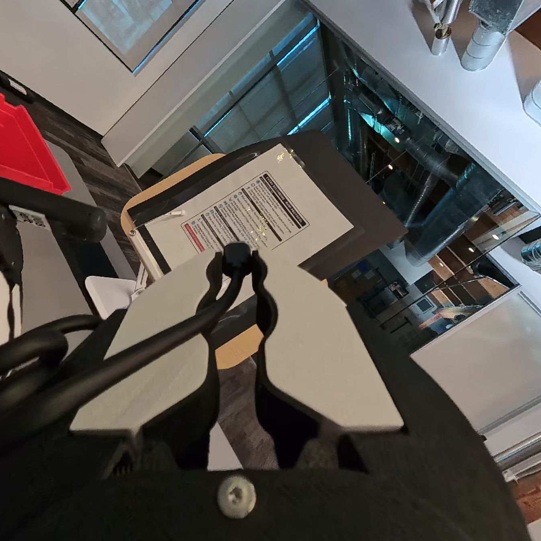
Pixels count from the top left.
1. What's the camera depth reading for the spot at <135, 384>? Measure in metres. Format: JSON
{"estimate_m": 0.07}
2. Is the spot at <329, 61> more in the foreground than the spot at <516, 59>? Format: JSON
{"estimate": false}
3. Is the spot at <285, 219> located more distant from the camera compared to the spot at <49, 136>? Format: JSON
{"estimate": false}
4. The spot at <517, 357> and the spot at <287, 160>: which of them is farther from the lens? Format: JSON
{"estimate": "spot at <517, 357>"}
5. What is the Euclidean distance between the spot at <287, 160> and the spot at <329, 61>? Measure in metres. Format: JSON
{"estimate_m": 5.08}
